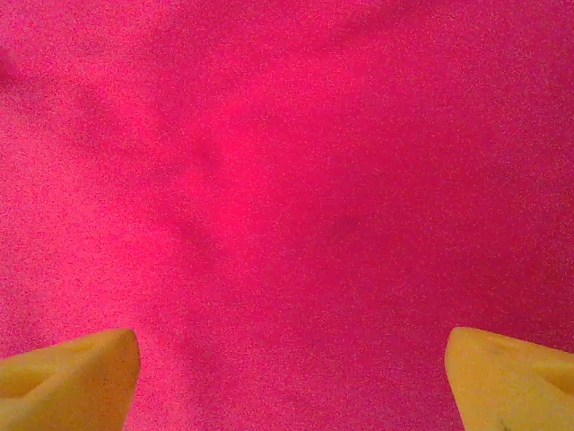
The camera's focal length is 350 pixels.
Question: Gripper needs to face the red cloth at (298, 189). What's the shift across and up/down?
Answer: 0.002 meters to the right; 0.025 meters up

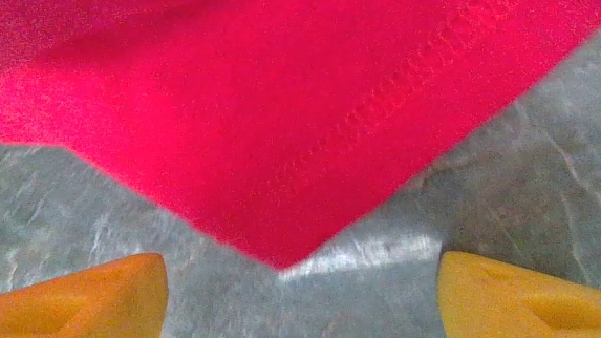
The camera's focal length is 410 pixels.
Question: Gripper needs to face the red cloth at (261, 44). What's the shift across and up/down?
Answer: 0.009 meters to the left; 0.047 meters up

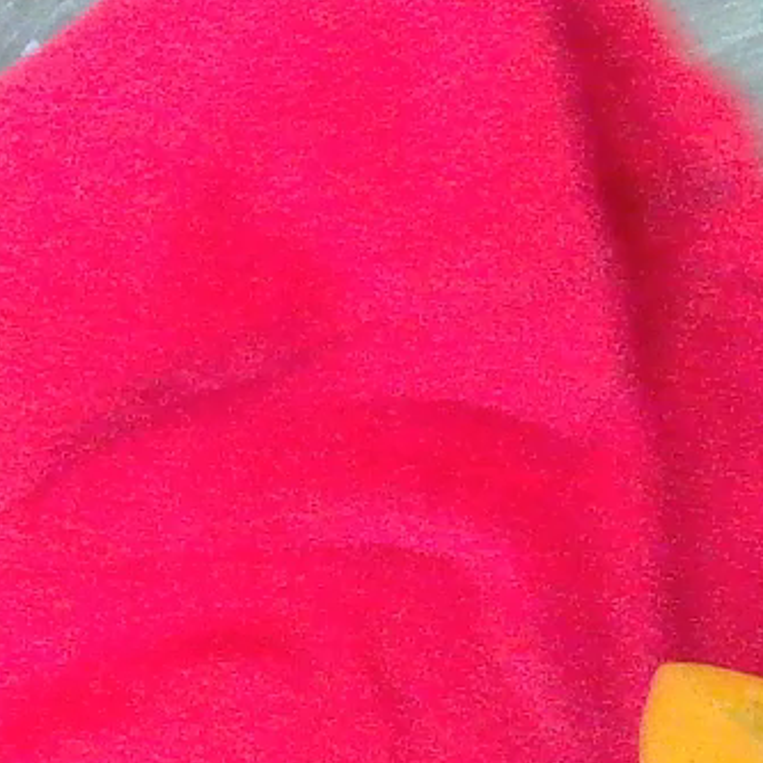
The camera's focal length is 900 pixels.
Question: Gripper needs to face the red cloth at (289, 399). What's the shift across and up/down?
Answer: 0.001 meters to the right; 0.008 meters up

